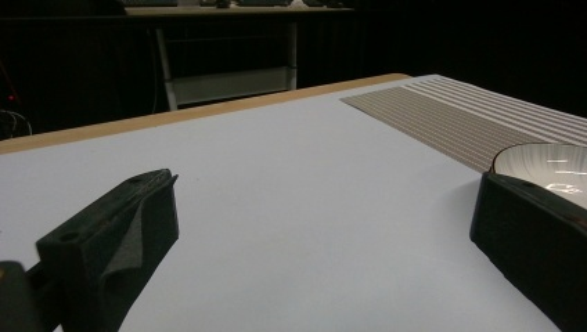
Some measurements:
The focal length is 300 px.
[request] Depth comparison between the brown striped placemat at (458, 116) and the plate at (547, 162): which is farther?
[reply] The brown striped placemat
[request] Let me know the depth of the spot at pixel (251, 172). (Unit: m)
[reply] 0.323 m
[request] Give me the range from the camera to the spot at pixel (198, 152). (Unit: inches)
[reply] 14.0 in
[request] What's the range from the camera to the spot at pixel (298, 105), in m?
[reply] 0.490 m
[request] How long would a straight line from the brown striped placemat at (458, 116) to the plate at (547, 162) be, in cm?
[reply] 18.2 cm
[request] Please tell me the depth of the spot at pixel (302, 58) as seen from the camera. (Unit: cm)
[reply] 191.0 cm
